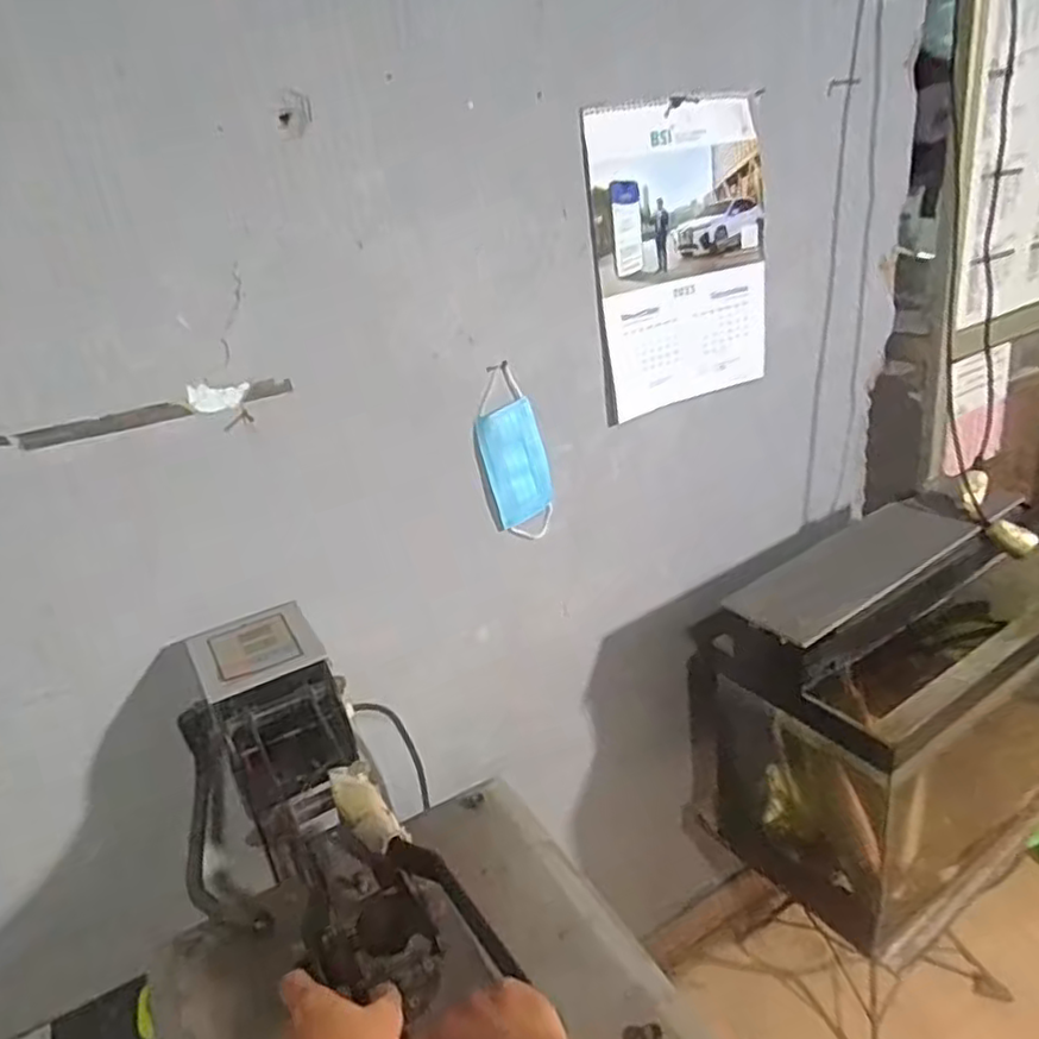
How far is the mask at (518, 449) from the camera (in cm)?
105.6
